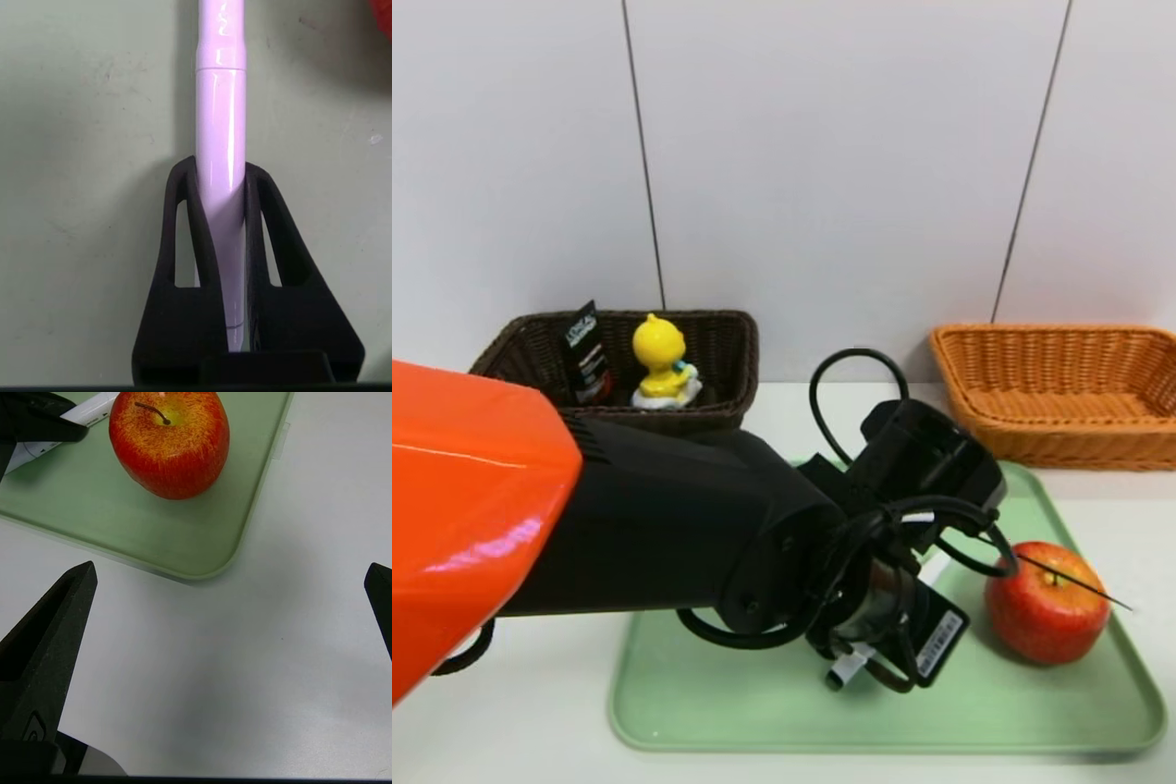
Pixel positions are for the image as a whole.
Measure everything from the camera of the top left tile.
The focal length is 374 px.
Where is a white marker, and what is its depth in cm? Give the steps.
Position in the image: (220, 120)
Edge pixels: (196, 163), (244, 163)
Apparent size = 244 - 196 = 48 px
Actual size ≈ 1.8 cm
Depth = focal length · actual size / apparent size = 374 · 1.8 / 48 = 14.0 cm
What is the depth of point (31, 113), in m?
0.130
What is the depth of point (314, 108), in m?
0.127
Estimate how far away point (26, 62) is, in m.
0.128
